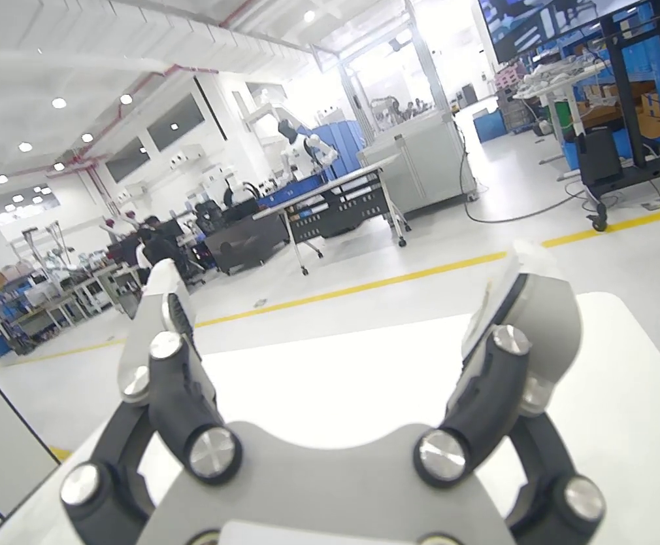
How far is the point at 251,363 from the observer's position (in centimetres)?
68.7

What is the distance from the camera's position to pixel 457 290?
1787 millimetres

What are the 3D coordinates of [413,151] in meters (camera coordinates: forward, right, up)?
(2.889, 0.814, 1.155)

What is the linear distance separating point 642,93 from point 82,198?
8.862 metres

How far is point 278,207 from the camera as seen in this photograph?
9.765 ft

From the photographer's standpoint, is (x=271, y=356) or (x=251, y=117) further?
(x=251, y=117)

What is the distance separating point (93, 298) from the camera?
5.707 m

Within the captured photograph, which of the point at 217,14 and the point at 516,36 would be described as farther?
the point at 217,14

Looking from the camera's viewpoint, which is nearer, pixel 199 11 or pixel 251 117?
pixel 199 11

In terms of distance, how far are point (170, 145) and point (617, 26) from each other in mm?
7282

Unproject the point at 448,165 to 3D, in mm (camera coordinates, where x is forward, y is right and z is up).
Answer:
(2843, 1125, 1002)

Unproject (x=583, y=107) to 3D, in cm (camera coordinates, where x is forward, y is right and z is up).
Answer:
(226.4, 199.3, 127.7)

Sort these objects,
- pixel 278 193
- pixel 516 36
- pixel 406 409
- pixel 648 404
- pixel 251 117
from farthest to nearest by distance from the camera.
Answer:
pixel 251 117
pixel 278 193
pixel 516 36
pixel 406 409
pixel 648 404

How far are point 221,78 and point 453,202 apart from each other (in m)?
5.626

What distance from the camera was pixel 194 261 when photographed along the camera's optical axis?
5.578 meters

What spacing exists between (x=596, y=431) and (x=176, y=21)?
5549mm

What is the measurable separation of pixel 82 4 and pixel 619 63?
4.853m

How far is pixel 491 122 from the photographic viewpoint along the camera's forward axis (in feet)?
16.049

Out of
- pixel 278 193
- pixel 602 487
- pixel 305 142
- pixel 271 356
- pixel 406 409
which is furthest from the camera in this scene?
pixel 305 142

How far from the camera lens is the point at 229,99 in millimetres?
6116

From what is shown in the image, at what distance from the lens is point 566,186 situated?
2.302 metres

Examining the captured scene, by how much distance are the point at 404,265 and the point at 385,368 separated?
1955mm

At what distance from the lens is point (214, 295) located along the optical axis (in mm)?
4229
